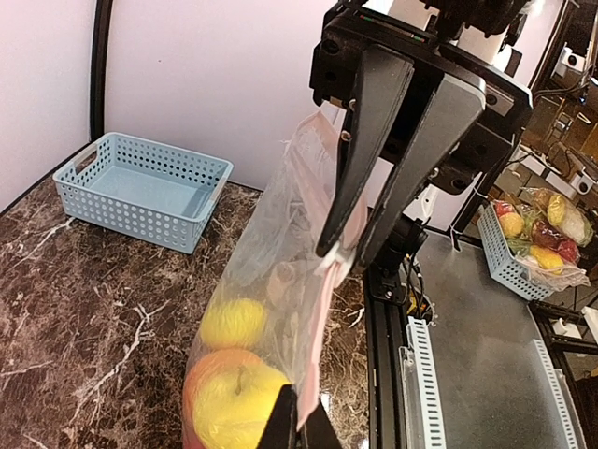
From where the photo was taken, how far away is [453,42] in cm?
11.0

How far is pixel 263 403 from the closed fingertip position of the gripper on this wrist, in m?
0.09

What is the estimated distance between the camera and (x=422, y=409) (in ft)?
1.30

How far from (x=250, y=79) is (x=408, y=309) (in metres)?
0.57

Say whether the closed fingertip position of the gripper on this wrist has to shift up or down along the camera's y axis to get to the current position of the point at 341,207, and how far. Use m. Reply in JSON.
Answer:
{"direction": "up", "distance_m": 0.060}

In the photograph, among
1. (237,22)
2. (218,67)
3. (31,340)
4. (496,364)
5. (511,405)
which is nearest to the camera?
(31,340)

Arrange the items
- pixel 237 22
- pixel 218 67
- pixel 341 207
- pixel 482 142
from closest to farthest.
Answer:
1. pixel 341 207
2. pixel 482 142
3. pixel 237 22
4. pixel 218 67

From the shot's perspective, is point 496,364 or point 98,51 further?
point 98,51

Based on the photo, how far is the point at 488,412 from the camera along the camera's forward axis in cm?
40.7

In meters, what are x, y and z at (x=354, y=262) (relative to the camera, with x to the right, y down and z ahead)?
(0.021, 0.012, 0.106)

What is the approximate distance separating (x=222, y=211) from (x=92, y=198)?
0.852ft

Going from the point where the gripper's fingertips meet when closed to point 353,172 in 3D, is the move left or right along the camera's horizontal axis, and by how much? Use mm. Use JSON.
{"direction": "right", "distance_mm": 18}

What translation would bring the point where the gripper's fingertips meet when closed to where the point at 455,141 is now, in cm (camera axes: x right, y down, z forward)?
(5.5, -8.3, 0.7)

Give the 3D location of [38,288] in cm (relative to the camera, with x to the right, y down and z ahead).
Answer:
(-37.8, 9.3, 37.0)

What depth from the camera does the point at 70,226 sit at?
1.580 feet

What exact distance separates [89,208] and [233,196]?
0.31 metres

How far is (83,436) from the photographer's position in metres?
0.25

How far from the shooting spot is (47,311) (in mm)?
351

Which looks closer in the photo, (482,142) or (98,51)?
(482,142)

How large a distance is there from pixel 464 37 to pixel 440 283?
0.62 m

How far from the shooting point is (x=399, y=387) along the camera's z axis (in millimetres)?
420

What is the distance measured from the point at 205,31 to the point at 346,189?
0.67m

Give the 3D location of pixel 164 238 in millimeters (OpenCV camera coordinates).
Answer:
(-208, 19, 501)

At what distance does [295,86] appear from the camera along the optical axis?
25.71 inches

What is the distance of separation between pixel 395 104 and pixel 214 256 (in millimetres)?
473

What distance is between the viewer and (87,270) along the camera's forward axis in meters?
0.43

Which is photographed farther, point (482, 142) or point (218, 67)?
point (218, 67)
